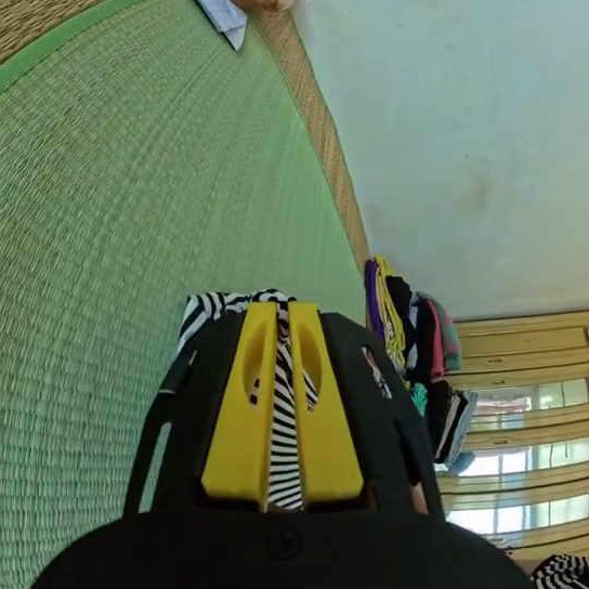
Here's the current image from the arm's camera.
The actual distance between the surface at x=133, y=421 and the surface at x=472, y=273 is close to 220.6 cm.
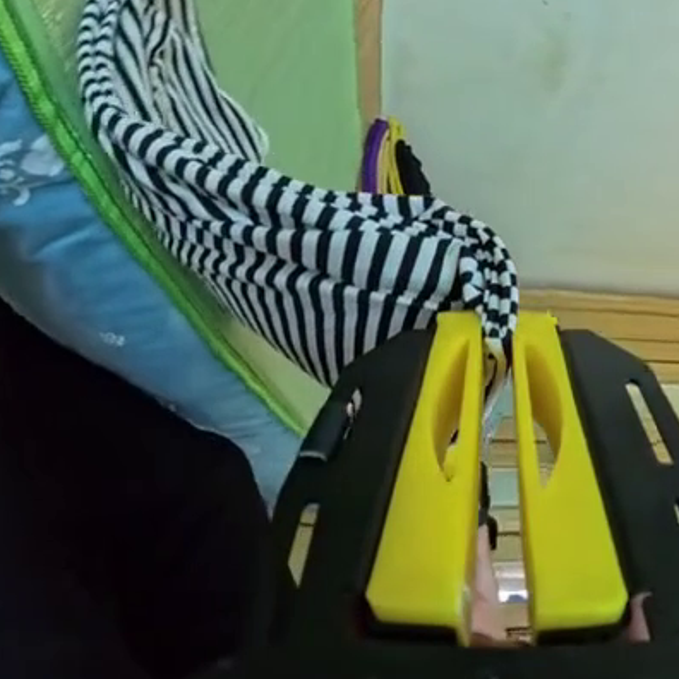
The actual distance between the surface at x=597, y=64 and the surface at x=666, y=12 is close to 33.5 cm.
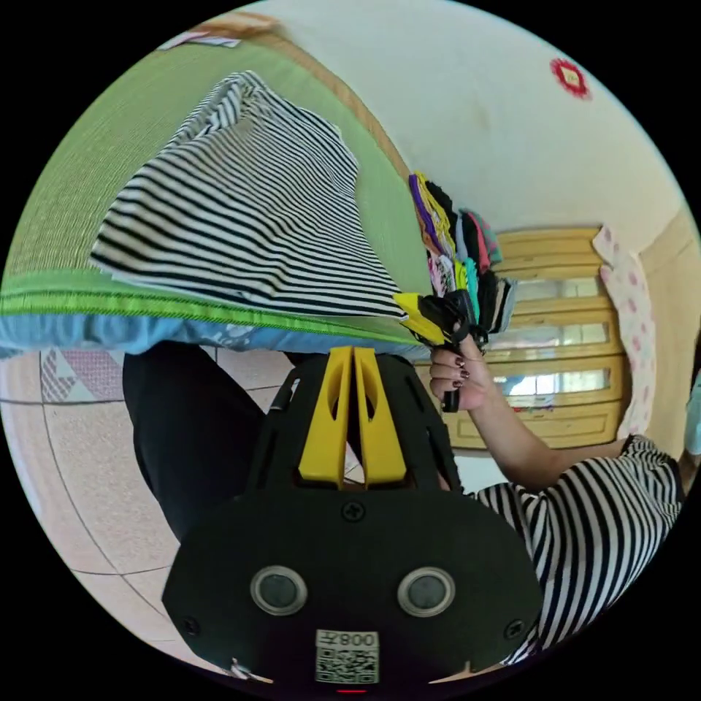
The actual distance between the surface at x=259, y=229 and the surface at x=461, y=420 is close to 276.4 cm.
